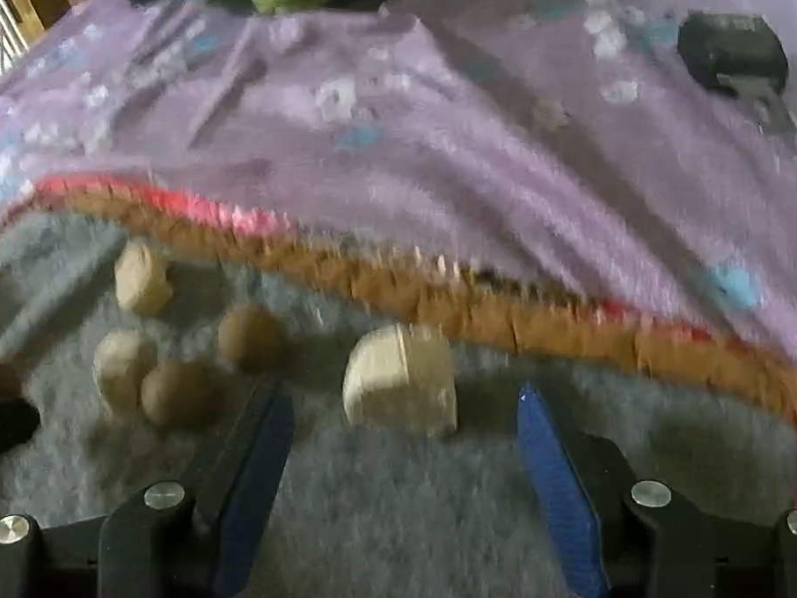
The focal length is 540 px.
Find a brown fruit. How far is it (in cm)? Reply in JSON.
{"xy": [252, 340], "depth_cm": 15.3}
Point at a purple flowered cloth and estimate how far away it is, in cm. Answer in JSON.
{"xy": [535, 33], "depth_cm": 27.4}
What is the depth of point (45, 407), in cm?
17.2
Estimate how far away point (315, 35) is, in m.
0.299
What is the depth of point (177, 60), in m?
0.343
